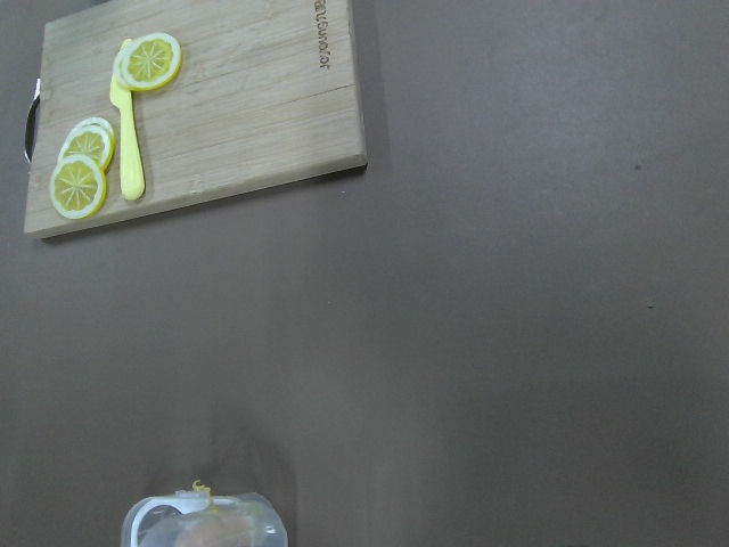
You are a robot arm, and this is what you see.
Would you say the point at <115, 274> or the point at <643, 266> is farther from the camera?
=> the point at <115, 274>
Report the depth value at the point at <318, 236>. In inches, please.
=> 16.3 inches
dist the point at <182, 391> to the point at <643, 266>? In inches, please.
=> 13.6 inches
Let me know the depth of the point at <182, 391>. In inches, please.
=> 16.3 inches
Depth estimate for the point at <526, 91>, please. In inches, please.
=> 15.5 inches
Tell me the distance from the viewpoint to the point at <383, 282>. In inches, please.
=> 15.3 inches
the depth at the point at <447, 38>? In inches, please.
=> 16.7 inches
